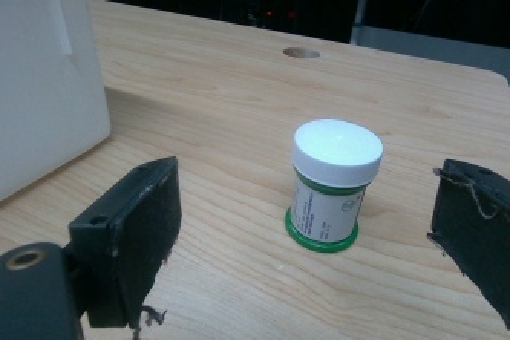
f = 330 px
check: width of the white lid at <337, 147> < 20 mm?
No.
